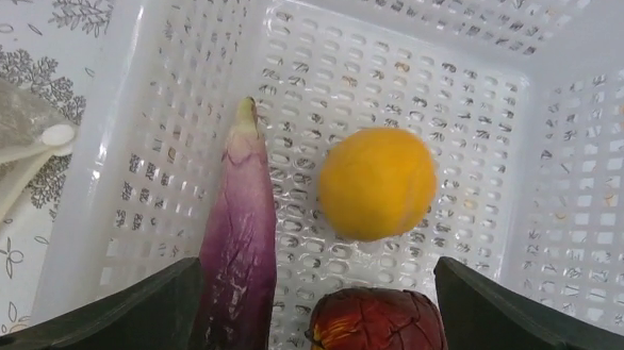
**Someone meant to say 'the left one' of the round yellow-orange fruit located at column 377, row 183 and the purple eggplant located at column 235, row 305, as the camera sees them, but said 'the right one' by mistake. Which did they intend, the round yellow-orange fruit located at column 377, row 183 or the purple eggplant located at column 235, row 305?**
the purple eggplant

**If this image were mirrored top-to-bottom, would the round yellow-orange fruit located at column 377, row 183 then be to the right or left of the purple eggplant located at column 235, row 305?**
right

